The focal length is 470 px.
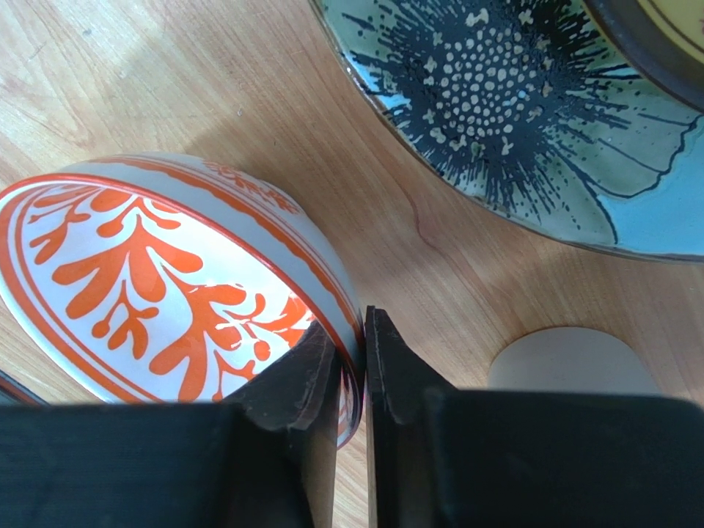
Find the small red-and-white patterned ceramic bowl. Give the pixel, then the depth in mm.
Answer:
(141,286), 172 mm

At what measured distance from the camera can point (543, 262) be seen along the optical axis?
17.1cm

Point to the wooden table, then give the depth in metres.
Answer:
[53, 89], 0.160 metres

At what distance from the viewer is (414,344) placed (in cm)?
20.4

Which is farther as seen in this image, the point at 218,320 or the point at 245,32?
the point at 218,320

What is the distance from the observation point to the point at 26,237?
5.34 inches

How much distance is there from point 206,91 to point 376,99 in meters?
0.075

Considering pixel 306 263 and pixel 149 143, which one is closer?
pixel 306 263

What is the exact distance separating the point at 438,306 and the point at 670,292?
8.4 centimetres

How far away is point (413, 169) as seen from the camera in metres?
0.158

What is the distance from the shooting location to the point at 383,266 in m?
0.183

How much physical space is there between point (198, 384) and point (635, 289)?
0.543ft

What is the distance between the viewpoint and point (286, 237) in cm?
11.4

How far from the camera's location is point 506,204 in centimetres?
11.4

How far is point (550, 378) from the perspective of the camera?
0.169 metres

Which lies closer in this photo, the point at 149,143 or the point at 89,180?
the point at 89,180

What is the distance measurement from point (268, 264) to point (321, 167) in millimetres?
67

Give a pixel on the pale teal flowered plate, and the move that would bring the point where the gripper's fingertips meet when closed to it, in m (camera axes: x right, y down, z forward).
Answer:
(505, 155), offset (0.038, -0.043, -0.035)

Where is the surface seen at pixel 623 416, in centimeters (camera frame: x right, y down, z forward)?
(1.9, 1.1, 3.3)

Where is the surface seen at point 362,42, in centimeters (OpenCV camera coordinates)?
(0.2, -4.7, 9.9)
